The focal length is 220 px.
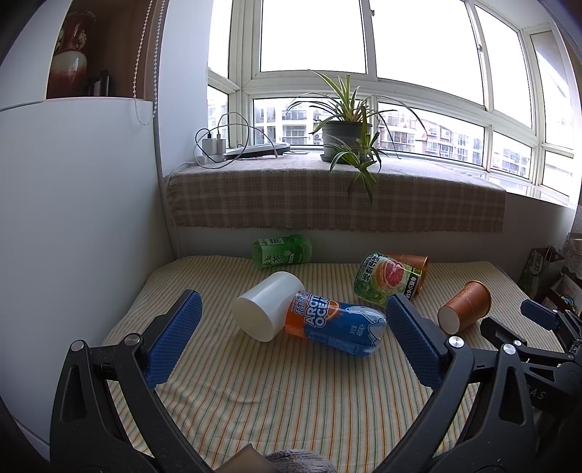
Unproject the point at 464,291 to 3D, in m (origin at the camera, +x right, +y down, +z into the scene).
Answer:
(0.277, 0.097, 0.271)

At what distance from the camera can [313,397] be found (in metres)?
0.20

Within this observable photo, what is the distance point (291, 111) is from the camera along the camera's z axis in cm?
110.5

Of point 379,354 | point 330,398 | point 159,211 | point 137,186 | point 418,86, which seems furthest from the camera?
point 418,86

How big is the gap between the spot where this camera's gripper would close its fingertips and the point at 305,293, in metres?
0.17

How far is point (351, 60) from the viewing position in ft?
3.04

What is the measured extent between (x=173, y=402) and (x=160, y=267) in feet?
1.19

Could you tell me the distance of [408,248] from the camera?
0.49m

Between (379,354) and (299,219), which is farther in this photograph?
(299,219)

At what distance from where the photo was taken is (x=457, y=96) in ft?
2.97

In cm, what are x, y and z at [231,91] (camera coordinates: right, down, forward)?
(-30.6, -70.5, 94.7)

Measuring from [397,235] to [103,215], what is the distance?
0.62 m

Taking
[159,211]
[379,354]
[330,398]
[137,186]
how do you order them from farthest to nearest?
[159,211], [137,186], [379,354], [330,398]

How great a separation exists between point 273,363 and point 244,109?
116.1 cm

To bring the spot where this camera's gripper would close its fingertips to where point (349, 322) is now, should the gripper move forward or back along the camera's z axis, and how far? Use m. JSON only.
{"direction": "forward", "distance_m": 0.113}

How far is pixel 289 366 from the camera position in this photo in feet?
0.81

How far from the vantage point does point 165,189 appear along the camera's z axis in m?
0.47

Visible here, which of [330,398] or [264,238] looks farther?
[264,238]

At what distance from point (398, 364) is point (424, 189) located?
37.3cm

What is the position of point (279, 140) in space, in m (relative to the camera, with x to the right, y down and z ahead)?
(-0.067, -0.501, 1.173)

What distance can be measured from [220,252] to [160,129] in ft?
1.14

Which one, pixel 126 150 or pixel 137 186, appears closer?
pixel 126 150

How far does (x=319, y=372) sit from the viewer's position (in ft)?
0.77

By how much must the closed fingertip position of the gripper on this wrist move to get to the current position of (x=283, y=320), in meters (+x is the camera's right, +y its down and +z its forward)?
(-0.010, 0.081, 0.144)

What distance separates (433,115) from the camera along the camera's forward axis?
1011 millimetres

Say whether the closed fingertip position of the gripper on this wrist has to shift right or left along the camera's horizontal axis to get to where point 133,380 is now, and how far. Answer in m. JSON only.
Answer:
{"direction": "left", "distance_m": 0.048}

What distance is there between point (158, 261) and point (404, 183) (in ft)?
1.99
